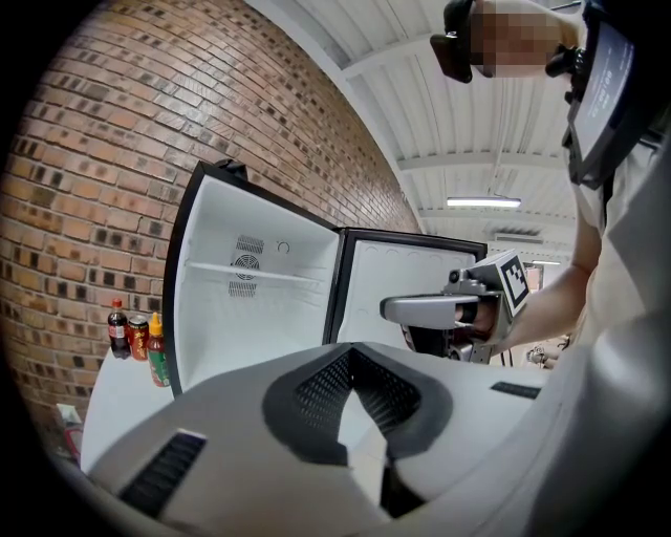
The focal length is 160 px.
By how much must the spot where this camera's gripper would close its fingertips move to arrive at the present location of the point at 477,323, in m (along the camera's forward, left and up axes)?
(0.026, -0.138, -0.012)

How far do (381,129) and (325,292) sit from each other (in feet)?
6.573

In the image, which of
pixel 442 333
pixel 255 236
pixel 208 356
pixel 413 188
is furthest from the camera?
pixel 413 188

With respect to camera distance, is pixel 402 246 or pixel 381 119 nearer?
pixel 402 246

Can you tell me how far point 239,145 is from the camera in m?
0.481

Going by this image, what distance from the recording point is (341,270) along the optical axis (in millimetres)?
458

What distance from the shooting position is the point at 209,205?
281 millimetres

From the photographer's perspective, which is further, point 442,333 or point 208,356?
point 208,356

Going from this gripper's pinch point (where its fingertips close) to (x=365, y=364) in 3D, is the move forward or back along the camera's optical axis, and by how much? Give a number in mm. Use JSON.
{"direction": "back", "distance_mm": 21}

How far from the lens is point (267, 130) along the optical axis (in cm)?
55.7

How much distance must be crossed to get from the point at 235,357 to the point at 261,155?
79.5cm

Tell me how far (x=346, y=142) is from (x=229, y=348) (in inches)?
55.00

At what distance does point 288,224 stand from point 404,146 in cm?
227.5

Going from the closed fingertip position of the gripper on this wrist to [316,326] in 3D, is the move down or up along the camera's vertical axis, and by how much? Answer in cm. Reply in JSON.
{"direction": "down", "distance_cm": 14.7}

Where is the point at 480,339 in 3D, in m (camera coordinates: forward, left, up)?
(0.130, -0.148, -0.083)

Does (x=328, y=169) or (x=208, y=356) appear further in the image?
(x=328, y=169)

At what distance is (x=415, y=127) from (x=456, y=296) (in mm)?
2266

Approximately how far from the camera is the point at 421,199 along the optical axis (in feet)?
9.772

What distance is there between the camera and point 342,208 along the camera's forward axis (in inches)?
42.07

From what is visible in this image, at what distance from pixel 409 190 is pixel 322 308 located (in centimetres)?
262.2

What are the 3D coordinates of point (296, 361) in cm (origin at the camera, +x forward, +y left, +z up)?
(7.4, 2.6, -5.2)

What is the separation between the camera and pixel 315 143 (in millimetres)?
793

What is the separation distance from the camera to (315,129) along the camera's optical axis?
30.41 inches

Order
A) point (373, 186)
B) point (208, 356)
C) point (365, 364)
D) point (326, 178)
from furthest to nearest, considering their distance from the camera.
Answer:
1. point (373, 186)
2. point (326, 178)
3. point (208, 356)
4. point (365, 364)

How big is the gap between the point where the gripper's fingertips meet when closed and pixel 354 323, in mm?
337

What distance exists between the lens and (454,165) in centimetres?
166.3

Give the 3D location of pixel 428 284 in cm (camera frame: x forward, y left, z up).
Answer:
(38.8, -22.2, -5.6)
